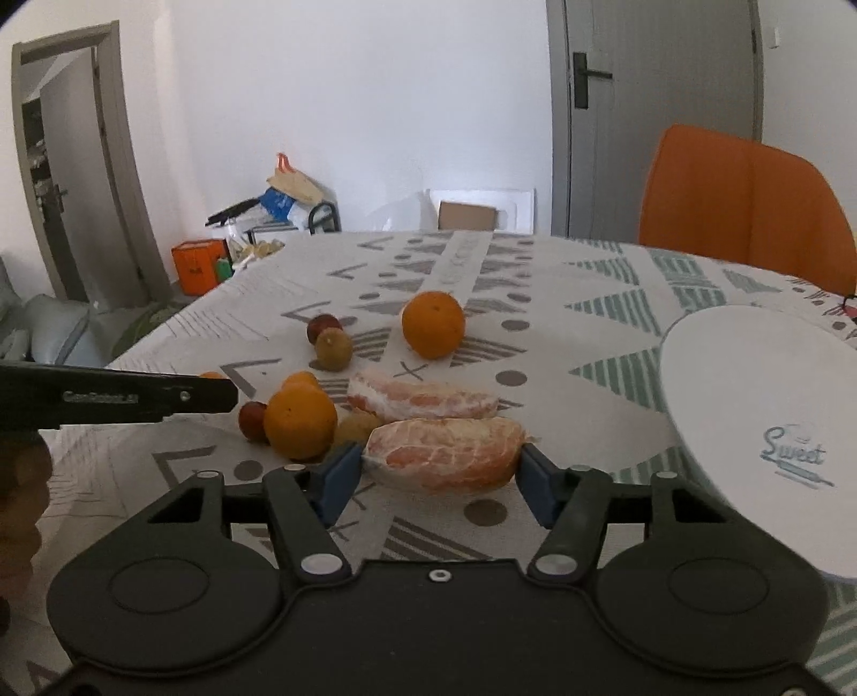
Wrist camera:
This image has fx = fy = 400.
Query: What would you say the width of the large orange near <433, 317> is?
[A] 0.9 in [B] 0.3 in [C] 1.6 in [D] 0.5 in
Result: C
Query: distance from camera to the white plate near <760, 390>?
[A] 7.5 in [B] 14.1 in
Result: A
Query: How far does the large orange near <433, 317> lie from the point of view of this shot?
[A] 9.8 in [B] 82.1 in [C] 19.8 in [D] 40.4 in
Result: A
